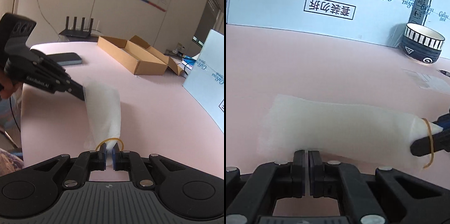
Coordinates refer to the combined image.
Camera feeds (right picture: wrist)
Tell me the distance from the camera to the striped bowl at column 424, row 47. ~545 mm
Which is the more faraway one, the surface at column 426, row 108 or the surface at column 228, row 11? the surface at column 228, row 11
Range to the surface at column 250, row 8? ~449 mm
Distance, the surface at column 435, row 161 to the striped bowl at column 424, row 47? ~394 mm
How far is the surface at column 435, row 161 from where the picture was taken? ~230 mm
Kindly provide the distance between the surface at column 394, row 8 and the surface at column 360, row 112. ~495 mm
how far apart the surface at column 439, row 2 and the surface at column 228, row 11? ~605 mm
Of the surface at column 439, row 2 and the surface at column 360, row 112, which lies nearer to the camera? the surface at column 360, row 112
